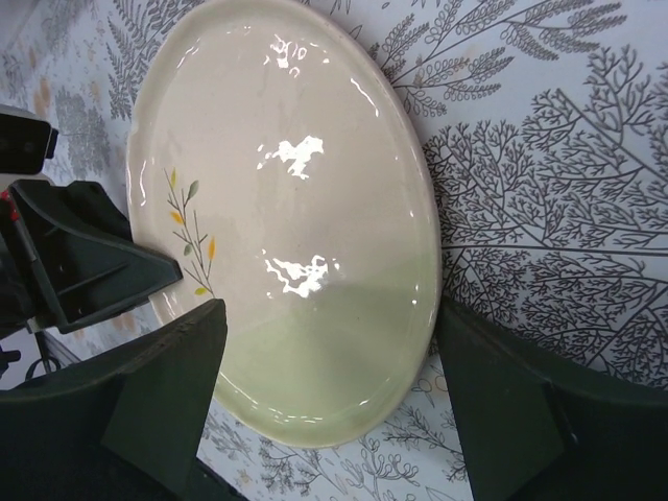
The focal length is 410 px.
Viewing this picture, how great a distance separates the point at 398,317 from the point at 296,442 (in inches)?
3.86

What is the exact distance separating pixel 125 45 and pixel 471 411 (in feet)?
0.99

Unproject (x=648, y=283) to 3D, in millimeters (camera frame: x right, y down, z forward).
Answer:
(83, 7, 107)

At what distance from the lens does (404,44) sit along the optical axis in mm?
137

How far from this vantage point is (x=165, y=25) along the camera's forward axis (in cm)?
23.4

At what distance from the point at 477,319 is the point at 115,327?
0.43m

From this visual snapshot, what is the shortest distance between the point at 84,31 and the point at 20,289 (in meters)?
0.20

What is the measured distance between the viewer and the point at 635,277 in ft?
0.35

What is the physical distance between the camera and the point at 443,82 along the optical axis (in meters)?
0.13

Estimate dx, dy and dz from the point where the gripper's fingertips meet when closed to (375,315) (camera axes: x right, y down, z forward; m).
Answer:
(0.018, 0.005, 0.014)

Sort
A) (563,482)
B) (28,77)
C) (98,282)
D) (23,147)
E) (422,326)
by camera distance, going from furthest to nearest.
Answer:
(28,77)
(23,147)
(98,282)
(422,326)
(563,482)

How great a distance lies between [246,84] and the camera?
18.0cm

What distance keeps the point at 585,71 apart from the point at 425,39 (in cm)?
5.0

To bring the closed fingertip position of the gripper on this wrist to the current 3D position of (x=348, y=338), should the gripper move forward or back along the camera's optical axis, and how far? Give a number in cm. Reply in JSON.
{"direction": "forward", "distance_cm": 2.7}

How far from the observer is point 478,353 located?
0.345 ft

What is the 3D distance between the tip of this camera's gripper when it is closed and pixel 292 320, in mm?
52

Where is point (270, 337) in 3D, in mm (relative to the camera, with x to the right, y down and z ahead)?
(-32, 42, 210)

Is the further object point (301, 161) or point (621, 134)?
point (301, 161)

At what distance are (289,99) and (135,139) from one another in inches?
4.87

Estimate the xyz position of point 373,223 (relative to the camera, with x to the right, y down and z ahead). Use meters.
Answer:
(0.014, -0.012, 0.153)

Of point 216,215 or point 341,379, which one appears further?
point 216,215

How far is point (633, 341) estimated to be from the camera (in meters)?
0.11

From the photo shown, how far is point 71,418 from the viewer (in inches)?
2.45

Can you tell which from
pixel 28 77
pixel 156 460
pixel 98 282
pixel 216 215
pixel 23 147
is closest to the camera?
pixel 156 460

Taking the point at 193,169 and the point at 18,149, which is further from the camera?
the point at 18,149

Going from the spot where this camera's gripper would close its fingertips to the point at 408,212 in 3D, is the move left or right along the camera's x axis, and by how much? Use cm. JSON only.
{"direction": "right", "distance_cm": 2.7}

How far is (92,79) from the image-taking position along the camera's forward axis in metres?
0.33
